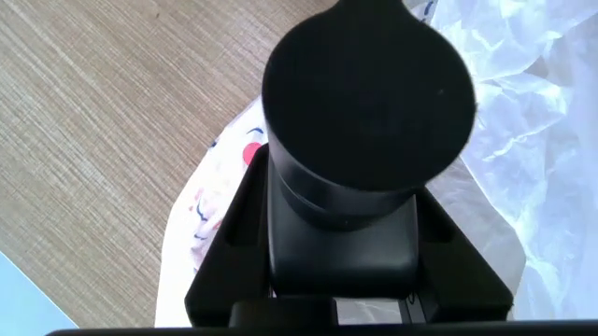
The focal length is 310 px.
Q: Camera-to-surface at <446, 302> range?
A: 6.7 centimetres
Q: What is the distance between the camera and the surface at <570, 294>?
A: 16.5 centimetres
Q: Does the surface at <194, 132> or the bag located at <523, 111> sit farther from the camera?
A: The surface at <194, 132>
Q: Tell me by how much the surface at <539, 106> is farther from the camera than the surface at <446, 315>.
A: 9.7 centimetres
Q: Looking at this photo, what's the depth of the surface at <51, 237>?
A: 21.6 centimetres
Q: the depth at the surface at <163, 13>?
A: 21.9 centimetres
